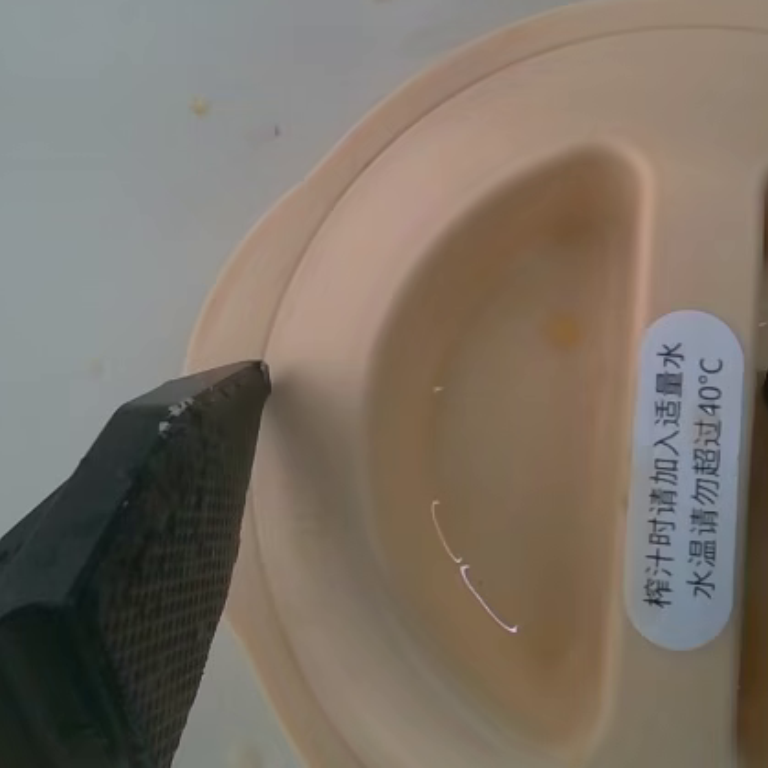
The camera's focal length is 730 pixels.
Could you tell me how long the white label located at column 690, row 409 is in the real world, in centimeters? 3.9 centimeters
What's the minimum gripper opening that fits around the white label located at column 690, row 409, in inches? 0.5 inches
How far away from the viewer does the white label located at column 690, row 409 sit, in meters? 0.084 meters
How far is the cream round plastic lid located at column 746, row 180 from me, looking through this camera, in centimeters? 9.6 centimeters
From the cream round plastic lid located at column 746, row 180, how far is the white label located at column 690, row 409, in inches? 1.3 inches
